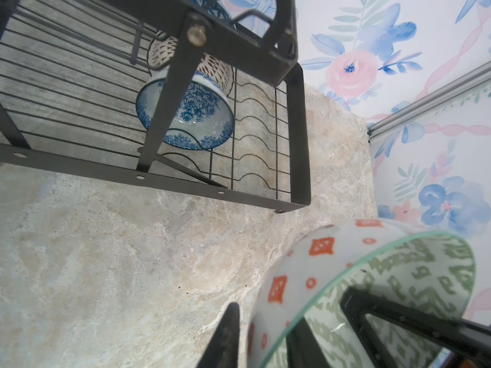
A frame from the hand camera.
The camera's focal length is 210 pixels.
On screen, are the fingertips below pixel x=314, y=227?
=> Yes.
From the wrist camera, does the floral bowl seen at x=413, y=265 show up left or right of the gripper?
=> Right.
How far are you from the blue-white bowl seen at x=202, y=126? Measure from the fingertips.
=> 290 mm.
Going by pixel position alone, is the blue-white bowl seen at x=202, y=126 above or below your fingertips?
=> Above.
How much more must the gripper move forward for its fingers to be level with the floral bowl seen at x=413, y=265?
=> 27 mm.
